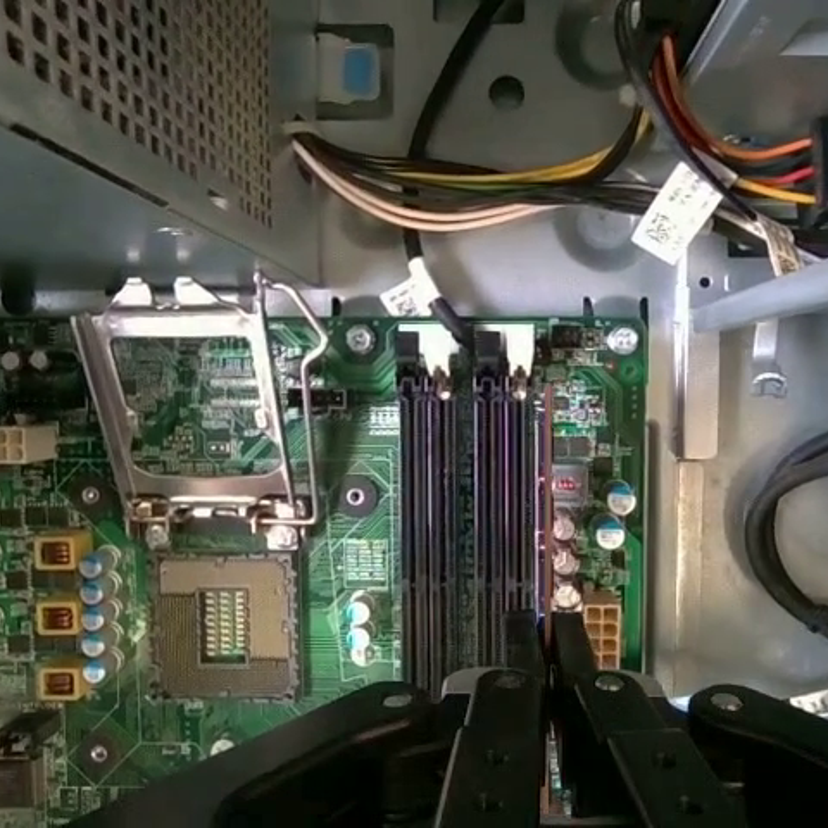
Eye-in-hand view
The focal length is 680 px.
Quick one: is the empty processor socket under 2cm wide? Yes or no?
No
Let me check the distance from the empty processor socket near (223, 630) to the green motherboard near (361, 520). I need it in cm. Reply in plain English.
Measured in 3D, the distance from the empty processor socket to the green motherboard is 5.1cm.
